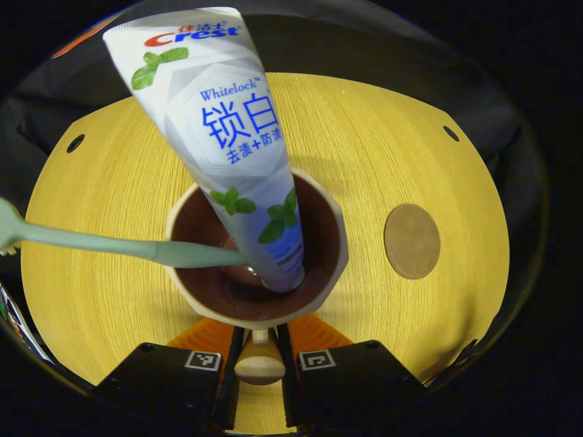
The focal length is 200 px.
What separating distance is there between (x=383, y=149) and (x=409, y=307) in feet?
0.808

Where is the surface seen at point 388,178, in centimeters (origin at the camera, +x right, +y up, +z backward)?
(13.4, 6.1, -23.6)

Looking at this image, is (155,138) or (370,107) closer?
(155,138)

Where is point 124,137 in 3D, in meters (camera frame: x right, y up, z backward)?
(-0.270, 0.162, -0.207)

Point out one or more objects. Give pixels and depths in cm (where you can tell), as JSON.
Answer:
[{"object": "worktop", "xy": [119, 182], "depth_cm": 18.1}, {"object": "cup", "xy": [337, 243]}, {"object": "coaster", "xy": [412, 241], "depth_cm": 20.7}, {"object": "toothbrush", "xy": [76, 240]}]

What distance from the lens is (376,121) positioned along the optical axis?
11.02 inches

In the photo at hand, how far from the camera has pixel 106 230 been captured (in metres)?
0.158

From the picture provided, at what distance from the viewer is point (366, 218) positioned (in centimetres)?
21.0

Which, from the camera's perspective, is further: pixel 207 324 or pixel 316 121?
pixel 316 121

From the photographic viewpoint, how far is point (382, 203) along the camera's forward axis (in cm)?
22.1

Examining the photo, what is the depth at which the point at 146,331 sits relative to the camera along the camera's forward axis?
131mm

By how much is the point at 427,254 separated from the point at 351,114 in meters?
0.267

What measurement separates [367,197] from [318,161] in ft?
0.249

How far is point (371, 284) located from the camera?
186 millimetres

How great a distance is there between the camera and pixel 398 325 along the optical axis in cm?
17.4

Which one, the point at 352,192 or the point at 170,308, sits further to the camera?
the point at 352,192

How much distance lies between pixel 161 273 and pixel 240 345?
0.447 ft

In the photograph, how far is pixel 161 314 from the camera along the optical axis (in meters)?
0.143
